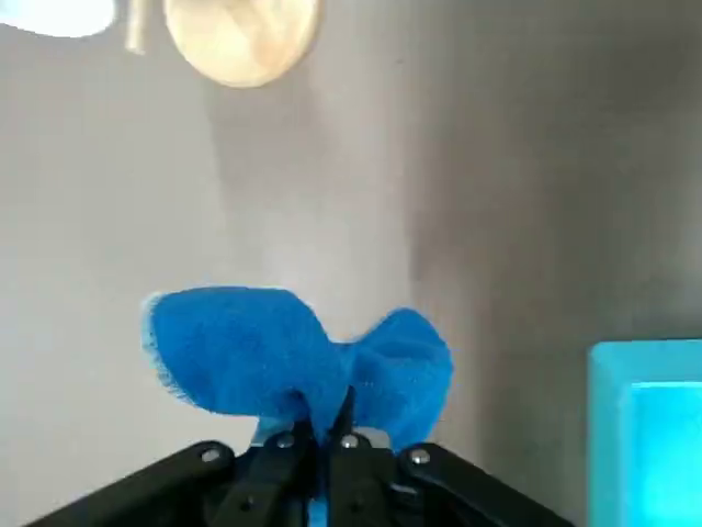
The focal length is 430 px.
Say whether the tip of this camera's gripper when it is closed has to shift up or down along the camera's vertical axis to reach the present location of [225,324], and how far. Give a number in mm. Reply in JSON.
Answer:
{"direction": "up", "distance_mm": 33}

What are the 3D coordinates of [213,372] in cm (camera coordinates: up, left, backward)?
(-3.3, 4.5, -13.7)

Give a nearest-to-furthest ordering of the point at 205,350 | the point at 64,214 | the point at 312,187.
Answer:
the point at 205,350 < the point at 312,187 < the point at 64,214

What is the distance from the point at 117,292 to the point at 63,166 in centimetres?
15.0

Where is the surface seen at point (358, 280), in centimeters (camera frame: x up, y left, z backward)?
(-1.1, -0.5, -42.6)

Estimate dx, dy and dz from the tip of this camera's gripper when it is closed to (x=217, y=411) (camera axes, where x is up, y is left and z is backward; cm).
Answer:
(0.4, 3.6, 1.7)

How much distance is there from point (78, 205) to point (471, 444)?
49.8cm

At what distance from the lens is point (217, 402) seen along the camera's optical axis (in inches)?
5.40

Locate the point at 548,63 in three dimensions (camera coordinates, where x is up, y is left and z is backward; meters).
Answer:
(0.173, -0.164, -0.353)

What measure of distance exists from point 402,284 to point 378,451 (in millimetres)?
317

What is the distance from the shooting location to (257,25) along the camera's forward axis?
0.386 m

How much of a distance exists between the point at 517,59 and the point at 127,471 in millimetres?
635

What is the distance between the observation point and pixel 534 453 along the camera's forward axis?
428mm

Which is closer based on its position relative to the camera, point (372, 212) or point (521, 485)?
point (372, 212)

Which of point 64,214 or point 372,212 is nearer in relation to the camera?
point 372,212

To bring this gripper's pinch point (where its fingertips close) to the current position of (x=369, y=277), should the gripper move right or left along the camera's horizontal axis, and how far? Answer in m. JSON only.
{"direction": "right", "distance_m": 0.024}

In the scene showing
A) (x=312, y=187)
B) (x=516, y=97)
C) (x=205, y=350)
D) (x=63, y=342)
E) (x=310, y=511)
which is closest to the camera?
(x=310, y=511)

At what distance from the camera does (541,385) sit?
41.2 cm

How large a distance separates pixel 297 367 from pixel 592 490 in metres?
0.430

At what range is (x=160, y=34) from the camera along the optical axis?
412 mm

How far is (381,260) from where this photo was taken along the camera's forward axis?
0.417 m

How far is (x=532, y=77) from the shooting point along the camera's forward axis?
1.174 feet

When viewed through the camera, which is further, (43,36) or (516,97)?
(43,36)

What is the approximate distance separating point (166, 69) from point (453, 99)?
282mm

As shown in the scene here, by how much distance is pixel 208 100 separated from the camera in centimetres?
41.7

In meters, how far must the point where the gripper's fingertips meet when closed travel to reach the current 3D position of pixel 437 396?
0.043

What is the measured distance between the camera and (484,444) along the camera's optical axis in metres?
0.436
